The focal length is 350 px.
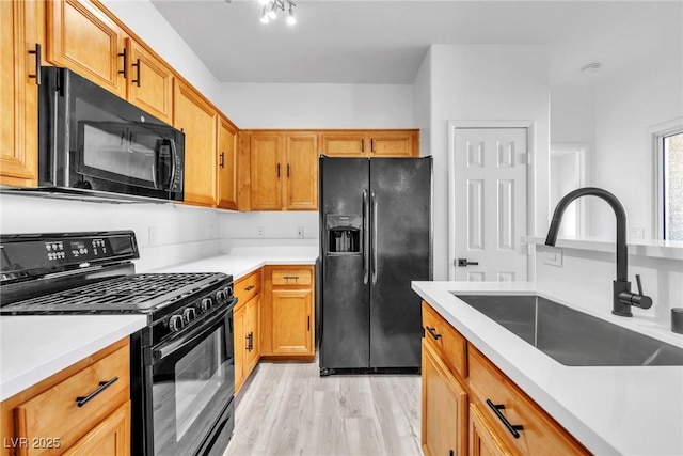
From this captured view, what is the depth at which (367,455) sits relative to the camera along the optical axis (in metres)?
1.86

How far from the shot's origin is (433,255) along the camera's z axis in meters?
2.89

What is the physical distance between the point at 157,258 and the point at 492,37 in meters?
3.04

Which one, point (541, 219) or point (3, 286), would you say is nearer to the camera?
point (3, 286)

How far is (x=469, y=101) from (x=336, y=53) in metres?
1.19

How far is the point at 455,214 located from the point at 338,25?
1709mm

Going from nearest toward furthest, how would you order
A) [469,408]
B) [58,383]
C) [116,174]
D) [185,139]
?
[58,383] → [469,408] → [116,174] → [185,139]

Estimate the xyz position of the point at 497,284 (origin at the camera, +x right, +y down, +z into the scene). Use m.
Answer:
(0.74, 0.27, 1.68)

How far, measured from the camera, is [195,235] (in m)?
3.13

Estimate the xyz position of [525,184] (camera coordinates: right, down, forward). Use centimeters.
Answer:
(152, -36, 292)

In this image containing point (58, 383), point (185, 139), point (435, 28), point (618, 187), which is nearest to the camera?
point (58, 383)

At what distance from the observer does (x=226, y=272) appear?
7.39 feet

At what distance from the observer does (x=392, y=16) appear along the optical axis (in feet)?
8.19

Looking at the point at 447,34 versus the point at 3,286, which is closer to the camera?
the point at 3,286

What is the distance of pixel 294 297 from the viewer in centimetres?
302

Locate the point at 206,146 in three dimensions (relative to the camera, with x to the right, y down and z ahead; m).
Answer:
(-1.00, -0.60, 2.62)

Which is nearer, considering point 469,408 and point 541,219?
point 469,408

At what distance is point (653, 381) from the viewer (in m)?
0.65

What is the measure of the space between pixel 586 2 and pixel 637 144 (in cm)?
183

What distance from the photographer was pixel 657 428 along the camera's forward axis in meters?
0.51

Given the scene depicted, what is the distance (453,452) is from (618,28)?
326cm

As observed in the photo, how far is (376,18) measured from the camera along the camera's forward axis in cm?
252

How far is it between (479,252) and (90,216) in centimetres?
268
